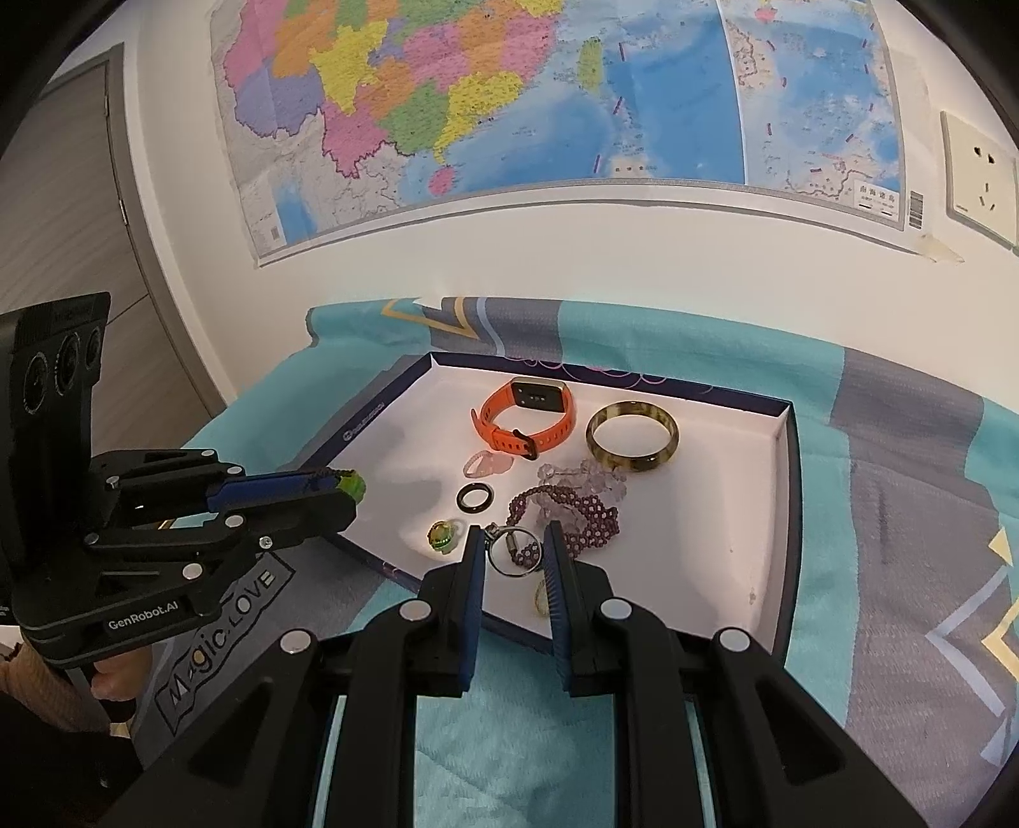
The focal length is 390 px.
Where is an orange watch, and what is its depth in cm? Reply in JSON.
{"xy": [528, 392], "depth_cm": 28.6}
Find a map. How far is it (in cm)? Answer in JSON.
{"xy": [362, 119], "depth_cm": 30.1}
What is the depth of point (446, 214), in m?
0.348
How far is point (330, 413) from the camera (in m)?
0.360
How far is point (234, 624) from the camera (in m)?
0.187
